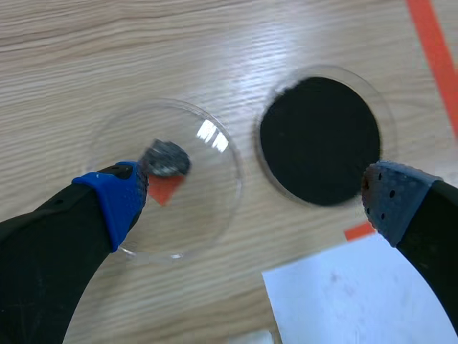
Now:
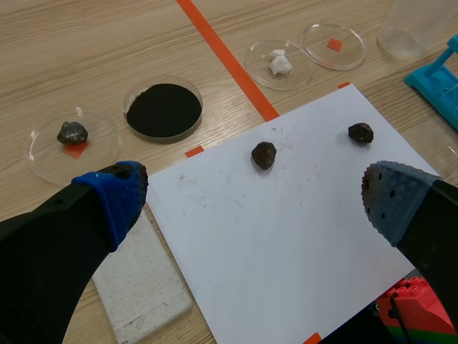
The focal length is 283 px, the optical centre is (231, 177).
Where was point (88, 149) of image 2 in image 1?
[184, 190]
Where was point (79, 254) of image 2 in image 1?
on the gripper
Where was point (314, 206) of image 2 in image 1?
out of view
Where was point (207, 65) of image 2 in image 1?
[402, 55]
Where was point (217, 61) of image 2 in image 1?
[418, 49]
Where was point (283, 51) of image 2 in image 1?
out of view
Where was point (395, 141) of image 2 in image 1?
out of view
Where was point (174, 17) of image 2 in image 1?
out of view
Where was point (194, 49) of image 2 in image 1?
[383, 13]
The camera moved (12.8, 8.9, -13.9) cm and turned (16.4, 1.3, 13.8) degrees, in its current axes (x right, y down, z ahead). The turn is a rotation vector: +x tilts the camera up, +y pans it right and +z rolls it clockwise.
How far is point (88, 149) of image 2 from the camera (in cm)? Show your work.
Match in image 1: (184, 190)
Lens distortion: small
Without the rotation = (184, 190) rotated by (-16.4, -1.3, -13.8) degrees = (189, 287)
Shift in y = 287 - 149 = 138 px
Pixels from centre = 287 - 177 = 110 px
Depth = (focal length * move down - pixels from centre * move ahead) / shift = (283 * 8.9 - 110 * (-13.9)) / 138 = (2518.7 - (-1529)) / 138 = 4047.7 / 138 = 29.3 cm
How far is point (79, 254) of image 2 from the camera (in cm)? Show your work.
Match in image 1: it moves with the camera, so can't triangulate
Depth by eye: about 8.1 cm
